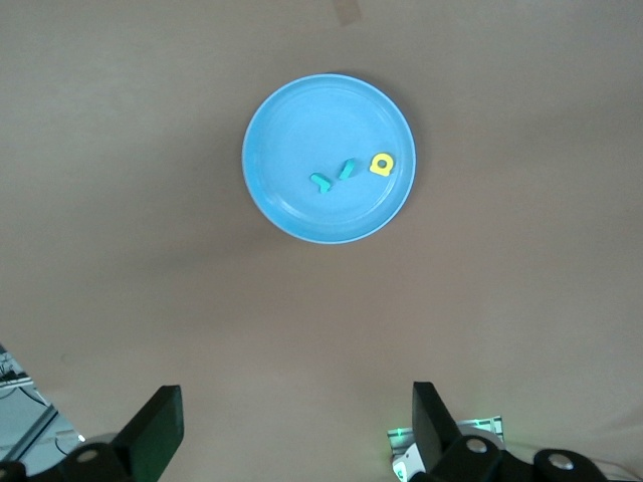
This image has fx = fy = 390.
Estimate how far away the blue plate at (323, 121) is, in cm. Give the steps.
Physical size ~ 19.6 cm
Edge pixels: (242, 159), (415, 159)
Size in pixels = 415 - 242 = 173 px
Distance = focal length * physical size / size in pixels = 390 * 19.6 / 173 = 44.2 cm
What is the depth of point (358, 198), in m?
0.48
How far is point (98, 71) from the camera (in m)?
0.43
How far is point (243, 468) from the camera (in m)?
0.76
